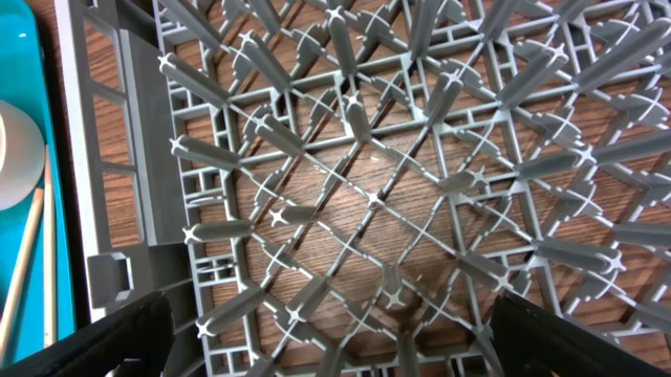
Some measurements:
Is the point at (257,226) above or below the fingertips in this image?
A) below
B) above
B)
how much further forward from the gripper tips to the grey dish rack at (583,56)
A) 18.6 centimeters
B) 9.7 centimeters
A)
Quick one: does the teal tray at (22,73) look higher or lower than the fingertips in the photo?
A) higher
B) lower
A)
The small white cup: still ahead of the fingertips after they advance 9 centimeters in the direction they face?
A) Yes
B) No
A)
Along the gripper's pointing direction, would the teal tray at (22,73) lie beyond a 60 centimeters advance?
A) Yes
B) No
B)
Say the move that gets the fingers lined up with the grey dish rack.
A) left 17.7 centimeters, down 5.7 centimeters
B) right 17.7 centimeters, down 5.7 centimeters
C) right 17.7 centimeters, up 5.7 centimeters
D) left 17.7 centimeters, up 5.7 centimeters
C)
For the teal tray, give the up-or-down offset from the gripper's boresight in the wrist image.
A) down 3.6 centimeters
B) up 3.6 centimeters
B)
